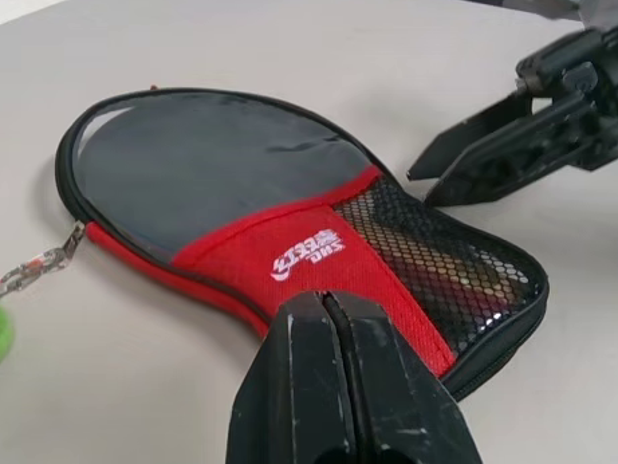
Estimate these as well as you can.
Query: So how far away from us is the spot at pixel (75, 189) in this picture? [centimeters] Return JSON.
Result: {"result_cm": 28.3}
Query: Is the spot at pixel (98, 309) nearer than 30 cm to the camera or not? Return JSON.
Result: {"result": true}
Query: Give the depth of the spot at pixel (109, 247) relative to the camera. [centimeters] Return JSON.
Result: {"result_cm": 25.8}
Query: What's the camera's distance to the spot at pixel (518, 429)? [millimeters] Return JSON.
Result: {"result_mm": 212}
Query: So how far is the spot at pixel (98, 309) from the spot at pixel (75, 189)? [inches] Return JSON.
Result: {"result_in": 3.2}
